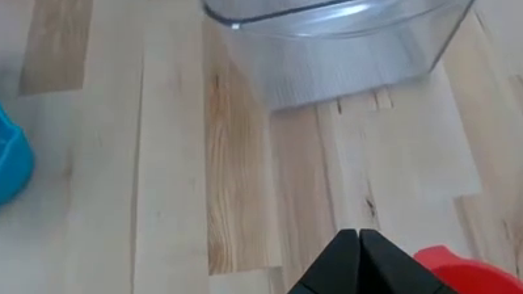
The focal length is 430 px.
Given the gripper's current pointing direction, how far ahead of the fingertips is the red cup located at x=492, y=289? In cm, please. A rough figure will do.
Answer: 8 cm
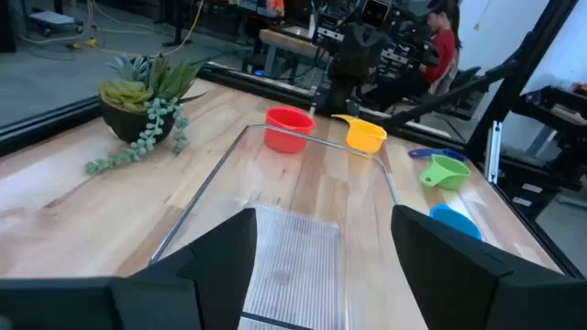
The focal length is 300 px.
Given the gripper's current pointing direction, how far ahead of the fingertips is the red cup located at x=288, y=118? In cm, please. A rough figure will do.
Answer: 44 cm
